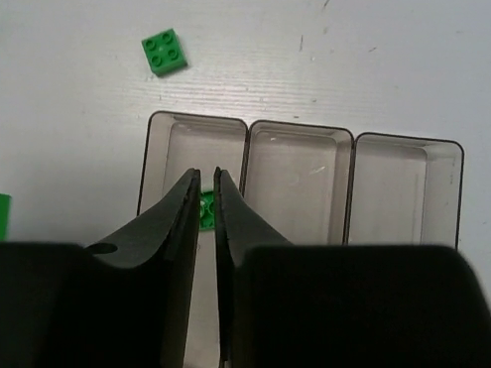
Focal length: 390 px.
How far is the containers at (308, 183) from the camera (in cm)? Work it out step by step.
True size: about 9.1 cm
Edge pixels: (244, 177), (347, 188)
Size in pixels = sqrt((347 - 244)^2 + (188 - 177)^2) = 104 px
Depth = focal length * true size / size in pixels = 390 * 9.1 / 104 = 34.1 cm
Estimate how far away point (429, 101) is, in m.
0.34
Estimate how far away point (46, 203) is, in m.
0.37
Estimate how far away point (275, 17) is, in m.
0.36
